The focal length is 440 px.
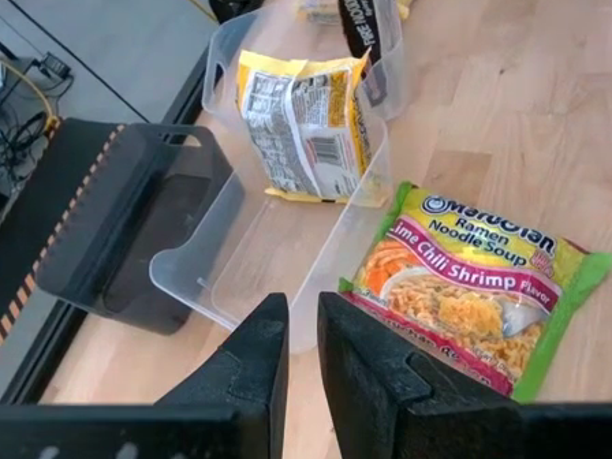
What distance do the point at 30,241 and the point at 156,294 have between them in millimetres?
1828

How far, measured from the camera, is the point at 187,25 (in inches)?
89.40

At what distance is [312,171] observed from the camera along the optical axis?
1.227ft

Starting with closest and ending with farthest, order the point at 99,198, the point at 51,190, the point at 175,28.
the point at 99,198, the point at 51,190, the point at 175,28

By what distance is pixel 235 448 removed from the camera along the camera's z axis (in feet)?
0.12

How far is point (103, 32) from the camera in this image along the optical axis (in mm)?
2584

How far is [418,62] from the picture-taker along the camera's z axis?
46.5 cm

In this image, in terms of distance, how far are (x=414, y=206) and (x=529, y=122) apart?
0.13m

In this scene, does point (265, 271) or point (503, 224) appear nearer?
point (503, 224)

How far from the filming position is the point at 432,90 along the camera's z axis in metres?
0.44

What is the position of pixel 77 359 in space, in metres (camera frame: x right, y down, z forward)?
(-0.239, 0.137, 0.438)

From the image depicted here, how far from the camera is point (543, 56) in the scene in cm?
41.6

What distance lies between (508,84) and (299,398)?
0.33 meters

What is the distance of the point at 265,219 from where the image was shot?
0.44m

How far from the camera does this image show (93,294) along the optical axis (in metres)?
0.45

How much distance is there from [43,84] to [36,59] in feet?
0.50

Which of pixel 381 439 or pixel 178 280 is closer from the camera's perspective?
pixel 381 439

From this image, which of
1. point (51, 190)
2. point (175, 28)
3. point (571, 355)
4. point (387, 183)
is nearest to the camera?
point (571, 355)

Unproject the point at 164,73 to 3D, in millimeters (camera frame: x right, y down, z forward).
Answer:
(-695, -766, 2128)

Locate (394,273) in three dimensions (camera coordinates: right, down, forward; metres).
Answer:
(0.063, 0.033, 0.328)

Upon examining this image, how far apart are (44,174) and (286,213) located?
2105 mm

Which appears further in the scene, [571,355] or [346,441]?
[571,355]

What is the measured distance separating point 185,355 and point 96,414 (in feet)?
1.27
